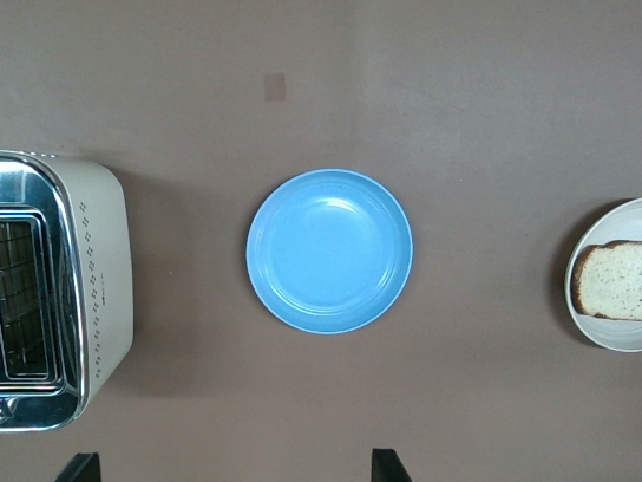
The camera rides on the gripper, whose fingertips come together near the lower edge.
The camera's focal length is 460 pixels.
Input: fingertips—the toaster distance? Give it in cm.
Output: 33.2 cm
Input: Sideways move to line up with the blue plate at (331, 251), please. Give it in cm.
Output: 8.7 cm to the right
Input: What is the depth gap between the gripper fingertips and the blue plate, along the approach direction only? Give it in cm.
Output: 40.4 cm
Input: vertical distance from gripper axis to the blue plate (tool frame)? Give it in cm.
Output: 7.3 cm up
